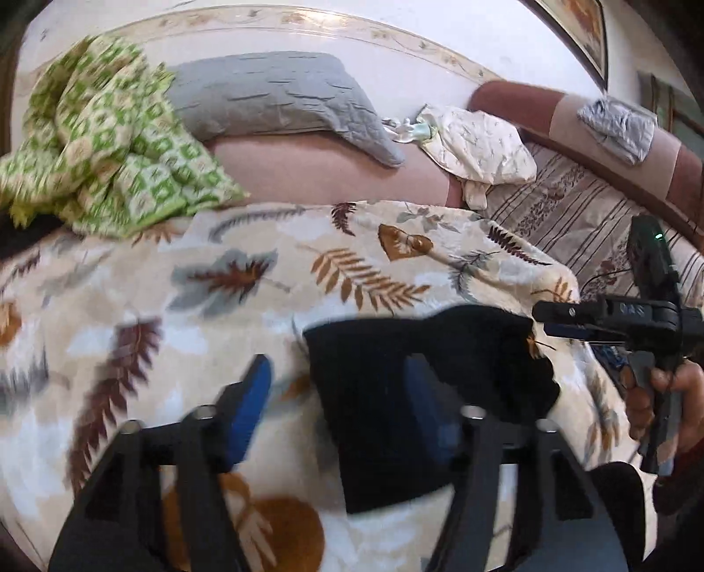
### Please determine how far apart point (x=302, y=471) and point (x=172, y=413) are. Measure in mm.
109 mm

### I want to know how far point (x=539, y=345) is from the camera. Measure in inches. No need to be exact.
12 in

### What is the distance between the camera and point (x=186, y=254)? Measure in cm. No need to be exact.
34 cm

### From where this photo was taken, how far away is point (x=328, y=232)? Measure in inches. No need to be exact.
18 in

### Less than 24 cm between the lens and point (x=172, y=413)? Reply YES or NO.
YES

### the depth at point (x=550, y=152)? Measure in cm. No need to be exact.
54 cm

